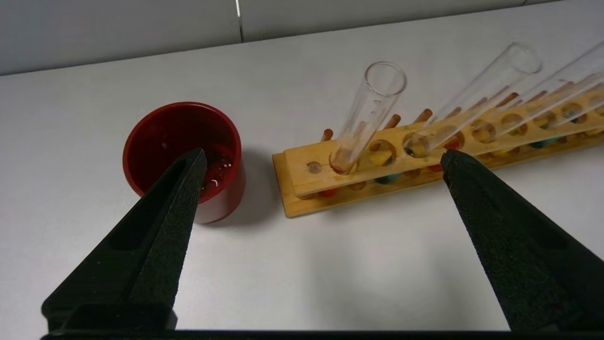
What is the distance between the camera and the point at (440, 249)? Tell me briefly. -> 29.3 centimeters.
From the camera, how far is the point at (279, 183)? Tell me briefly. -> That's 29.4 centimeters.
Report the depth value at the point at (118, 253). Tell me briefly. -> Roughly 7.4 centimeters from the viewpoint.
depth of the point at (535, 250)
Tell me briefly. -> Estimated at 7.4 centimeters.
Estimate the distance that separates the point at (372, 255) and the point at (535, 250). Tell me briefly. -> Straight line: 22.3 centimeters.
What is the distance between the point at (118, 253) and the point at (15, 182), measured point to point? Tell me briefly. -> 31.7 centimeters or so.
